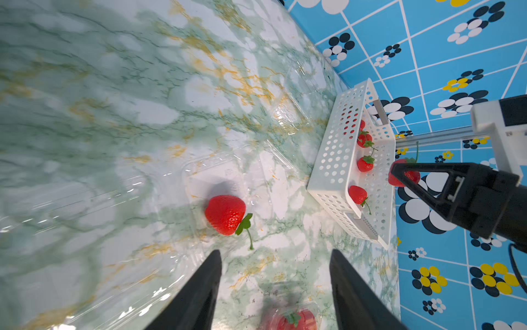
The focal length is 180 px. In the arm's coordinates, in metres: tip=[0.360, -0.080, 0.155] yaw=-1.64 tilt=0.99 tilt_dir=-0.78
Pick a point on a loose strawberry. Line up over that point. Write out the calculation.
Loose strawberry: at (225, 214)
Where the gripper would land: (177, 229)
Gap right in the picture ≈ 0.037 m
Gap up in the picture ≈ 0.014 m
Picture right, in the arm's axes = (cos(yaw), sin(yaw)) = (cos(-1.64), sin(-1.64)) = (-0.069, -0.998)
Picture up, in the arm's axes = (-sin(yaw), cos(yaw)) = (0.998, -0.069)
Move = gap right × picture right + gap up × picture up = 0.037 × (-0.069, -0.998) + 0.014 × (0.998, -0.069) = (0.011, -0.038) m
Goal = tip + move = (0.360, -0.080) + (0.011, -0.038) = (0.371, -0.118) m
Distance to move = √(0.011² + (-0.038)²) = 0.040 m
Lined up before moving (within 0.02 m)? 0.040 ≥ 0.02, so no
